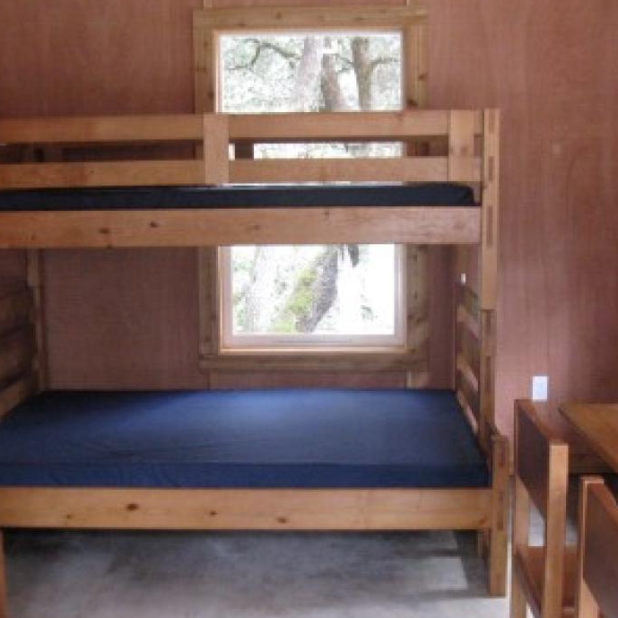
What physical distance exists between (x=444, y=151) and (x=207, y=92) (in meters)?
1.09

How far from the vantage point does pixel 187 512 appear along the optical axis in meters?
3.15

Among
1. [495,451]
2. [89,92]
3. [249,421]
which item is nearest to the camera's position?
[495,451]

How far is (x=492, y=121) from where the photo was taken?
3138mm

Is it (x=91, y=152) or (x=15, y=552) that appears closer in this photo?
(x=15, y=552)

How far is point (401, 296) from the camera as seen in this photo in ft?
14.1

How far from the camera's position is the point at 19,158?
14.0 ft

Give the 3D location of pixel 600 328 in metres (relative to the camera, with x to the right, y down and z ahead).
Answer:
(1.34, 0.09, 4.23)

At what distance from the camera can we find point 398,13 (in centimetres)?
410

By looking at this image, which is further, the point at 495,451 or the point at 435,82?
the point at 435,82

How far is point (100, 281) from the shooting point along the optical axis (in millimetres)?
4367

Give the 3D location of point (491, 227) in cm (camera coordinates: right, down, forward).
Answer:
(63, -28, 317)

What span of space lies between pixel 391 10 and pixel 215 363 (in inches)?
69.7

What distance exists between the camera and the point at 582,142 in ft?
13.7

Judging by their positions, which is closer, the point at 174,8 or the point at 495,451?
the point at 495,451

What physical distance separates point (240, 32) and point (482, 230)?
5.48 feet

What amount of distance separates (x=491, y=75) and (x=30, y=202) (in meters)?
2.08

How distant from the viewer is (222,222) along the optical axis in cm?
323

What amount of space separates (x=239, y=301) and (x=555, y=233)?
1490mm

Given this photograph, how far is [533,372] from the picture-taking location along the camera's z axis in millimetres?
4242

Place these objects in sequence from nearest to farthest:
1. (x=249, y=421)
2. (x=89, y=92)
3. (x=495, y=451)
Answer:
(x=495, y=451) < (x=249, y=421) < (x=89, y=92)

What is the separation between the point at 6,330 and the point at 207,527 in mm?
1453

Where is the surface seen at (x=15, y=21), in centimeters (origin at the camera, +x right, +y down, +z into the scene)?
(-132, -130, 424)
